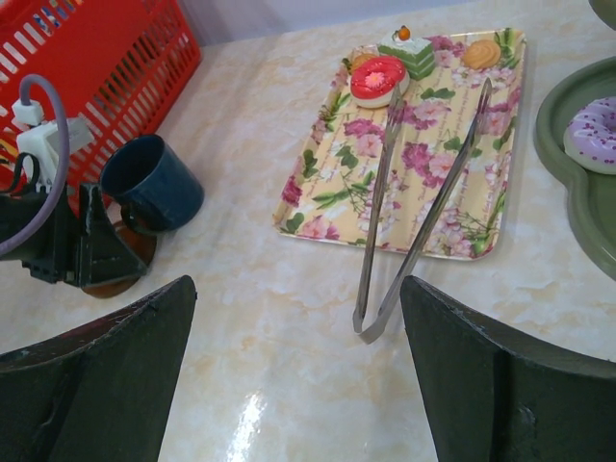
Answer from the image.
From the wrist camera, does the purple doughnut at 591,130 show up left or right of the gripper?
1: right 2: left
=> 1
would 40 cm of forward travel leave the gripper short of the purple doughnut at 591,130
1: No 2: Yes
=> 1
